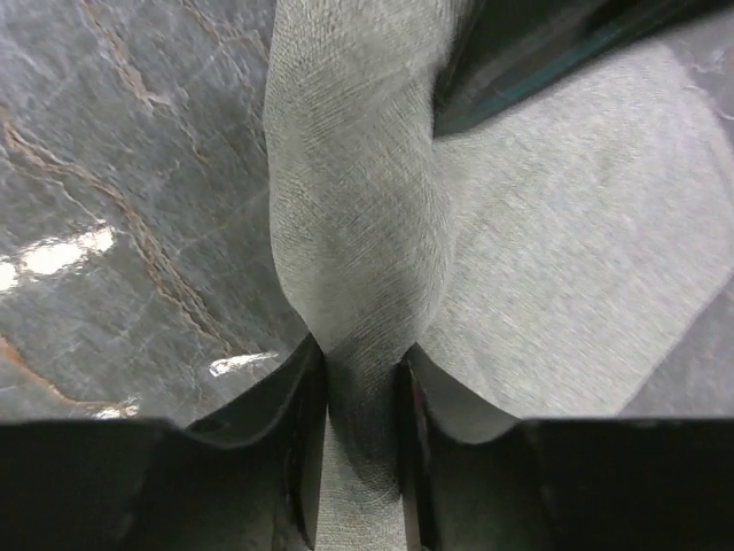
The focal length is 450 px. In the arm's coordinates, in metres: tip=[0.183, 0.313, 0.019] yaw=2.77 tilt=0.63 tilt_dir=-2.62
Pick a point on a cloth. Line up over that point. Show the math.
Cloth: at (546, 246)
Where the gripper would land: (349, 328)
Offset right in the picture ≈ 0.083 m
Offset up in the picture ≈ 0.019 m
Picture right, in the arm's axes = (cos(yaw), sin(yaw)) = (cos(2.77), sin(2.77)) = (-0.932, 0.363)
Picture up, in the arm's axes = (-sin(yaw), cos(yaw)) = (-0.363, -0.932)
Move = offset right × picture right + offset up × picture up = 0.083 × (-0.932, 0.363) + 0.019 × (-0.363, -0.932) = (-0.084, 0.012) m
Goal = tip + move = (0.183, 0.313) + (-0.084, 0.012) = (0.099, 0.325) m
Distance to move = √((-0.084)² + 0.012²) = 0.085 m
Lined up already (within 0.02 m)? 0.085 ≥ 0.02, so no
